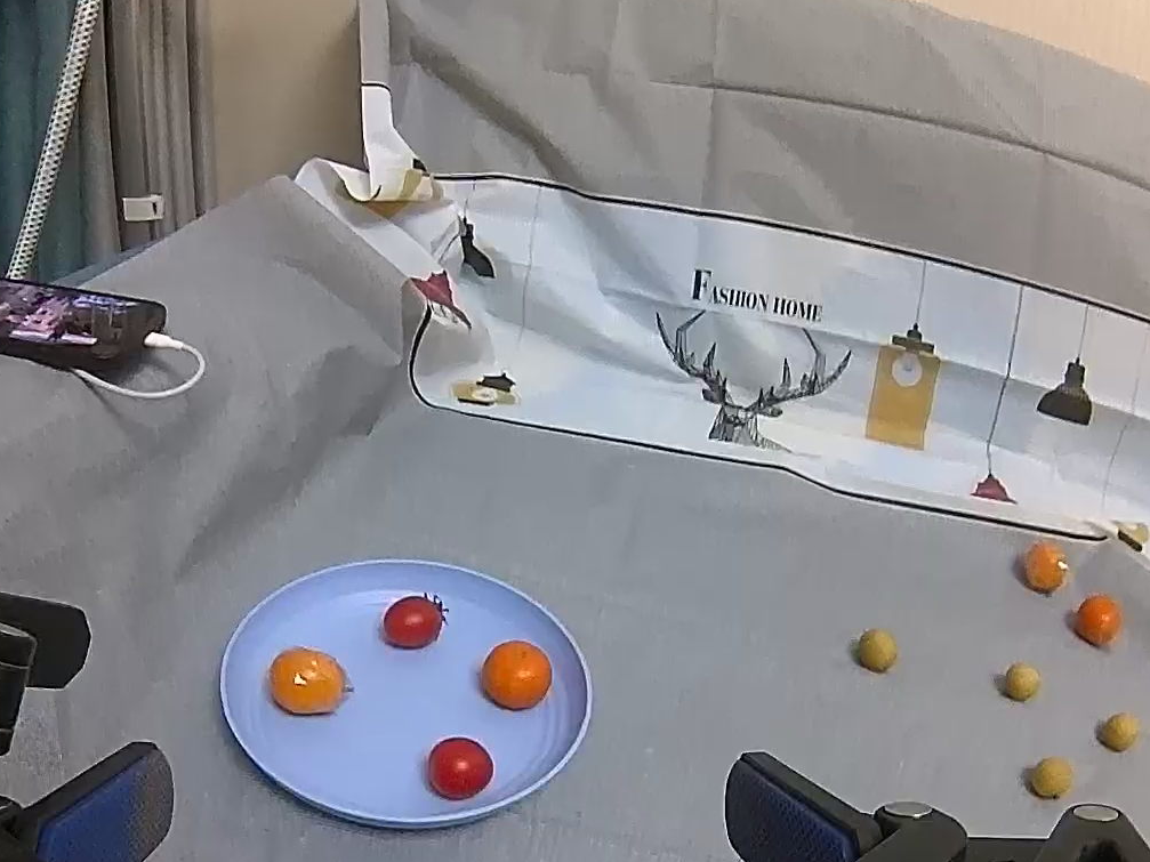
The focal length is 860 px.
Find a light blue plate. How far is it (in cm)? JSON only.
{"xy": [359, 758], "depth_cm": 43.6}
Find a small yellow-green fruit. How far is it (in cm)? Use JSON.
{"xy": [873, 651], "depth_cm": 51.1}
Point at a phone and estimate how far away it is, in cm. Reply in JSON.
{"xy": [55, 325], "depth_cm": 46.0}
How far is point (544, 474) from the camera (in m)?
0.689
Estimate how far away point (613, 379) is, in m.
0.809
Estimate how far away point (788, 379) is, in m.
0.764
